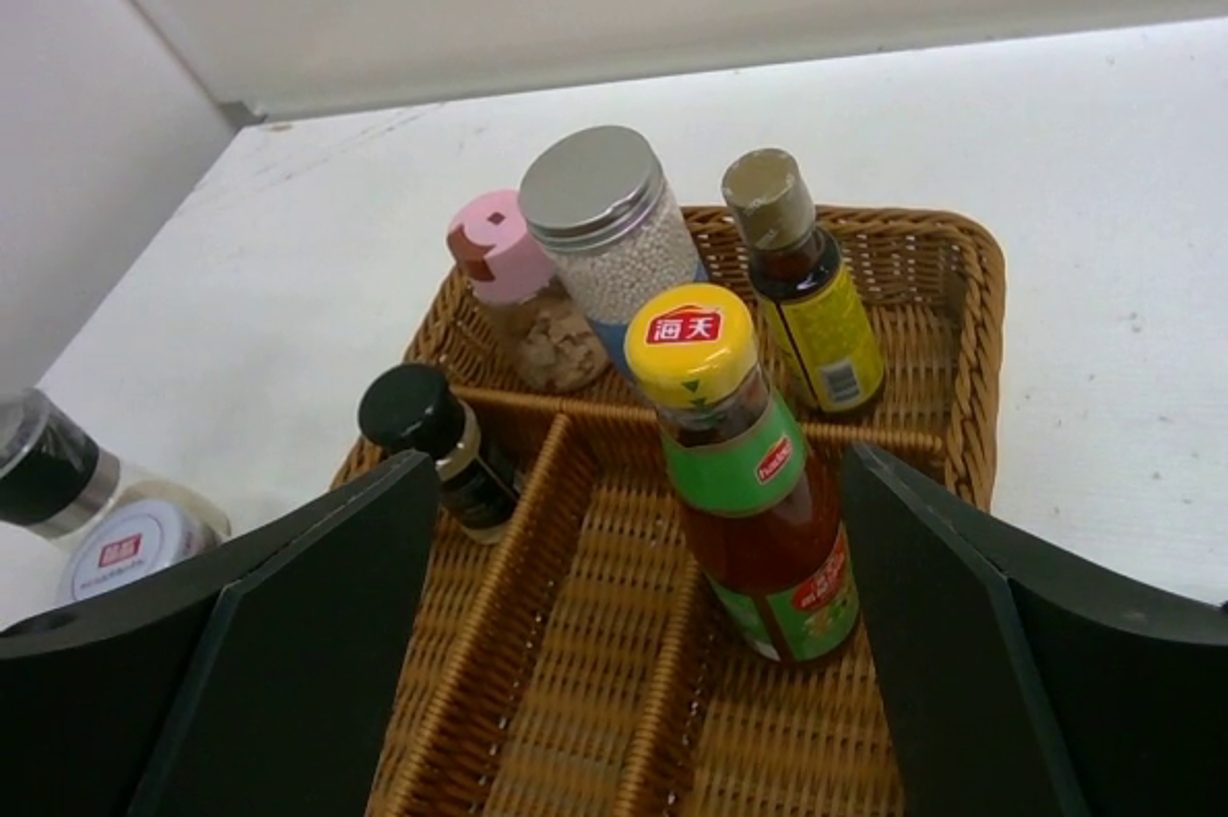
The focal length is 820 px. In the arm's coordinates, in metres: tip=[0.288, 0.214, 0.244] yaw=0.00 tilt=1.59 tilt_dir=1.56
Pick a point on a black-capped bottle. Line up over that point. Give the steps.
Black-capped bottle: at (409, 409)
Spot straight below the gripper: (826, 765)
Error right in the picture ≈ -0.137 m
Error up in the picture ≈ 0.122 m
Picture right, in the arm's axes = (cos(yaw), sin(yaw)) = (cos(0.00), sin(0.00)) = (1.000, 0.000)
Picture up, in the arm's axes = (-sin(yaw), cos(yaw)) = (0.000, 1.000)
Move = error right × picture right + error up × picture up = -0.137 × (1.000, 0.000) + 0.122 × (0.000, 1.000) = (-0.137, 0.122) m
Target = tip + move = (0.288, 0.214) + (-0.137, 0.122) = (0.151, 0.336) m
Length of the move = √((-0.137)² + 0.122²) = 0.183 m
Lined up before moving (within 0.02 m)? 0.183 ≥ 0.02, so no
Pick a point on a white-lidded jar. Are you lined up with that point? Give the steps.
White-lidded jar: at (599, 203)
Spot straight below the gripper: (826, 765)
Error right in the picture ≈ -0.038 m
Error up in the picture ≈ 0.163 m
Picture right, in the arm's axes = (cos(yaw), sin(yaw)) = (cos(0.00), sin(0.00)) = (1.000, 0.000)
Picture up, in the arm's axes = (-sin(yaw), cos(yaw)) = (0.000, 1.000)
Move = error right × picture right + error up × picture up = -0.038 × (1.000, 0.000) + 0.163 × (0.000, 1.000) = (-0.038, 0.163) m
Target = tip + move = (0.288, 0.214) + (-0.038, 0.163) = (0.250, 0.377) m
Length of the move = √((-0.038)² + 0.163²) = 0.167 m
Lined up (within 0.02 m)? 0.167 ≥ 0.02, so no
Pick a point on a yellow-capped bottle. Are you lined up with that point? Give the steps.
Yellow-capped bottle: at (814, 312)
Spot straight below the gripper: (826, 765)
Error right in the picture ≈ 0.030 m
Error up in the picture ≈ 0.141 m
Picture right, in the arm's axes = (cos(yaw), sin(yaw)) = (cos(0.00), sin(0.00)) = (1.000, 0.000)
Picture up, in the arm's axes = (-sin(yaw), cos(yaw)) = (0.000, 1.000)
Move = error right × picture right + error up × picture up = 0.030 × (1.000, 0.000) + 0.141 × (0.000, 1.000) = (0.030, 0.141) m
Target = tip + move = (0.288, 0.214) + (0.030, 0.141) = (0.318, 0.355) m
Length of the move = √(0.030² + 0.141²) = 0.144 m
Lined up (within 0.02 m)? 0.144 ≥ 0.02, so no
